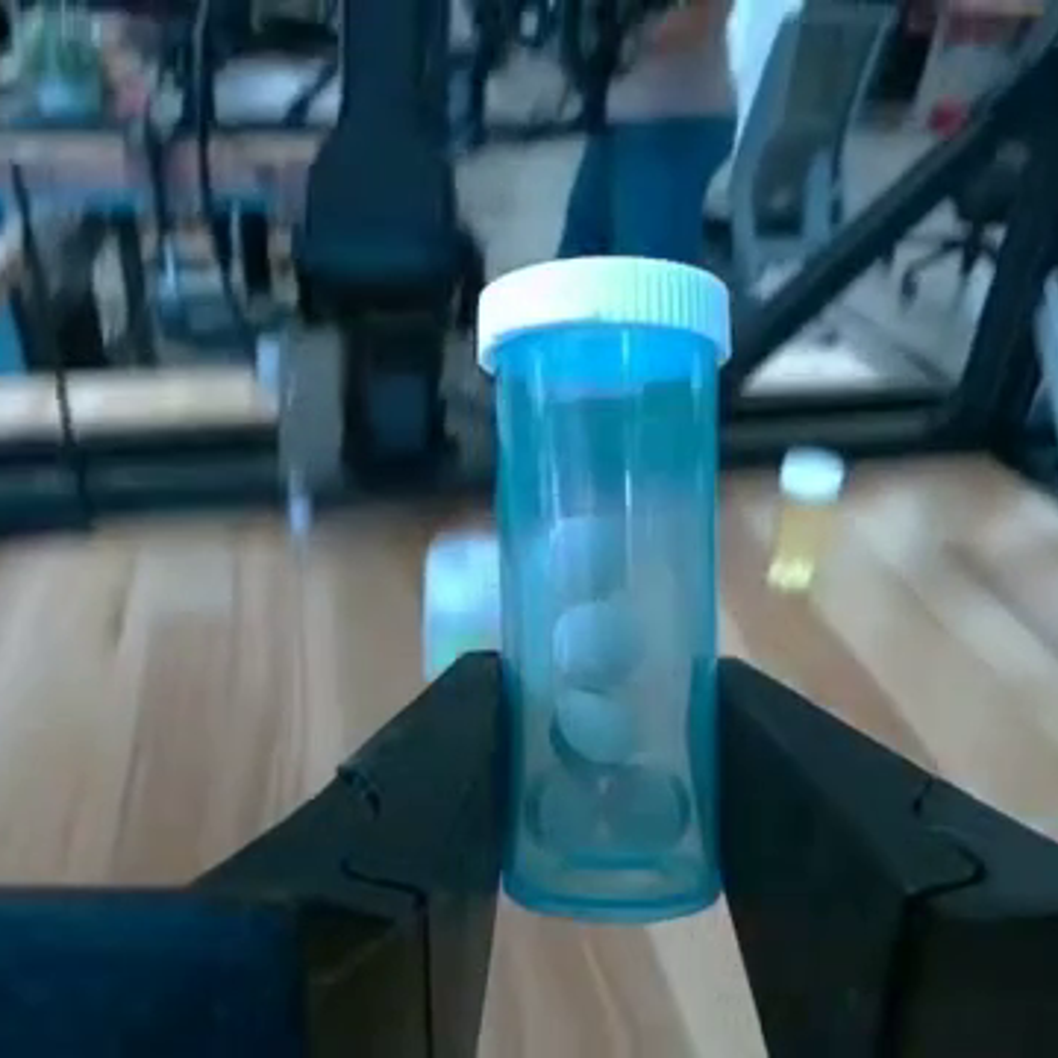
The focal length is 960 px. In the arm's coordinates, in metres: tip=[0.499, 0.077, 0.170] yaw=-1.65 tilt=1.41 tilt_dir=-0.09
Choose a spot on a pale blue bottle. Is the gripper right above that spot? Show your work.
Pale blue bottle: at (603, 589)
Where the gripper would land: (620, 702)
Error right in the picture ≈ -0.003 m
Error up in the picture ≈ -0.009 m (measured parallel to the ground, though from here the point appears above the landing spot)
Picture right, in the arm's axes = (cos(yaw), sin(yaw)) = (cos(-1.65), sin(-1.65)) = (-0.079, -0.997)
Picture up, in the arm's axes = (-sin(yaw), cos(yaw)) = (0.997, -0.079)
Move = error right × picture right + error up × picture up = -0.003 × (-0.079, -0.997) + (-0.009) × (0.997, -0.079) = (-0.009, 0.004) m
New position = tip + move = (0.499, 0.077) + (-0.009, 0.004) = (0.490, 0.081) m
Distance to move = √((-0.009)² + 0.004²) = 0.010 m
Lined up (within 0.02 m)? 0.010 < 0.02, so yes
